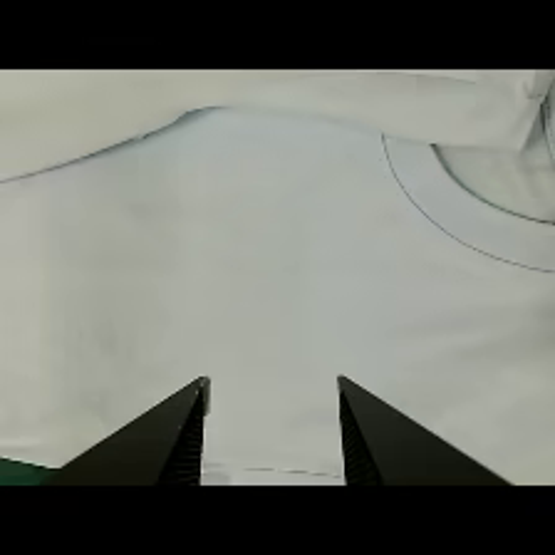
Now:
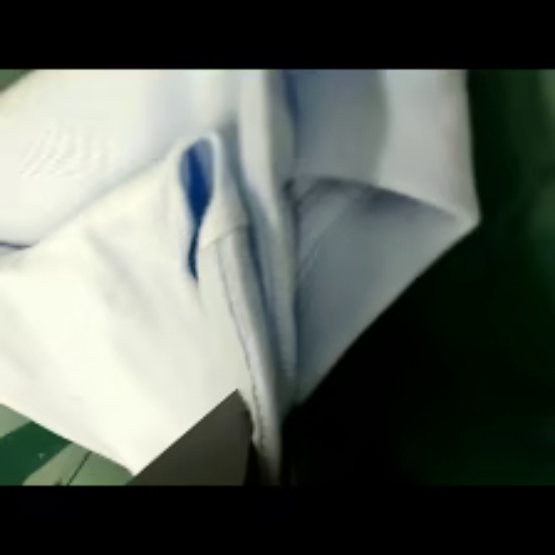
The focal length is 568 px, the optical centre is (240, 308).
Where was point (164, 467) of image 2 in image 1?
on the gripper
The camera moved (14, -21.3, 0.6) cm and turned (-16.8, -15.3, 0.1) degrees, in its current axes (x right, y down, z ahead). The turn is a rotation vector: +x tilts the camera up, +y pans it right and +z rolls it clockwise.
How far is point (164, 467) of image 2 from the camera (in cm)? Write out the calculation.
Match in image 1: it moves with the camera, so can't triangulate
Depth by eye ~ 11.0 cm
